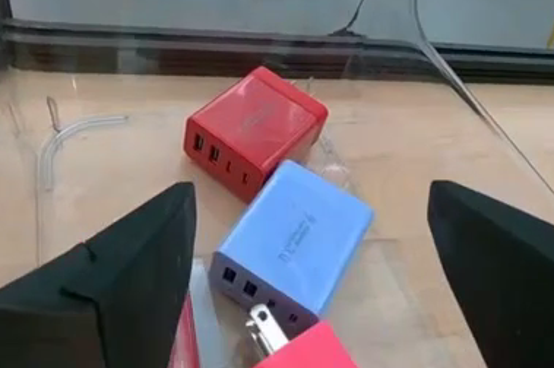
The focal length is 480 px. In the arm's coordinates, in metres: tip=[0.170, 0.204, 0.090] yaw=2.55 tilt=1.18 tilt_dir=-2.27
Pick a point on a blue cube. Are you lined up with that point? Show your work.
Blue cube: at (293, 232)
Spot straight below the gripper: (228, 352)
Offset right in the image ≈ 0.018 m
Offset up in the image ≈ 0.038 m
Image right, in the arm's axes = (cos(yaw), sin(yaw)) = (cos(2.55), sin(2.55)) = (-0.830, 0.558)
Image up, in the arm's axes = (-sin(yaw), cos(yaw)) = (-0.558, -0.830)
Move = offset right × image right + offset up × image up = 0.018 × (-0.830, 0.558) + 0.038 × (-0.558, -0.830) = (-0.036, -0.021) m
Target = tip + move = (0.170, 0.204) + (-0.036, -0.021) = (0.134, 0.183) m
Distance to move = √((-0.036)² + (-0.021)²) = 0.042 m
Lined up (within 0.02 m)? 0.042 ≥ 0.02, so no
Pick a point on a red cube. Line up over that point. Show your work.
Red cube: at (256, 124)
Spot straight below the gripper: (228, 352)
Offset right in the image ≈ 0.003 m
Offset up in the image ≈ 0.095 m
Image right, in the arm's axes = (cos(yaw), sin(yaw)) = (cos(2.55), sin(2.55)) = (-0.830, 0.558)
Image up, in the arm's axes = (-sin(yaw), cos(yaw)) = (-0.558, -0.830)
Move = offset right × image right + offset up × image up = 0.003 × (-0.830, 0.558) + 0.095 × (-0.558, -0.830) = (-0.056, -0.077) m
Target = tip + move = (0.170, 0.204) + (-0.056, -0.077) = (0.114, 0.127) m
Distance to move = √((-0.056)² + (-0.077)²) = 0.095 m
Lined up to begin with (within 0.02 m)? 0.095 ≥ 0.02, so no
